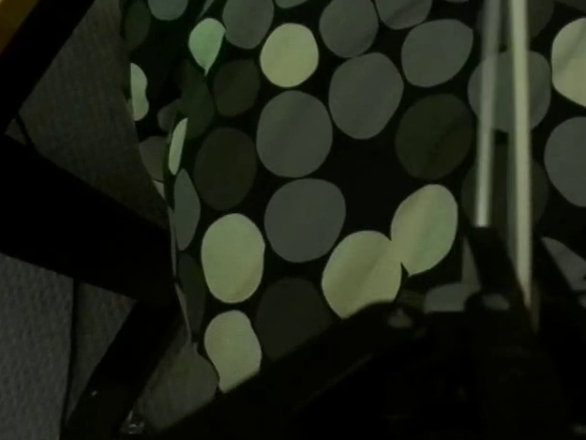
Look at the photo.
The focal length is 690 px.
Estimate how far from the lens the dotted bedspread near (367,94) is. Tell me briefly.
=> Roughly 44.6cm.
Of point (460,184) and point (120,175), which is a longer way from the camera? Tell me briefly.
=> I'd go with point (120,175).
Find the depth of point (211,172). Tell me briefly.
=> Roughly 46.9cm.
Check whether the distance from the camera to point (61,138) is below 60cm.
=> No.
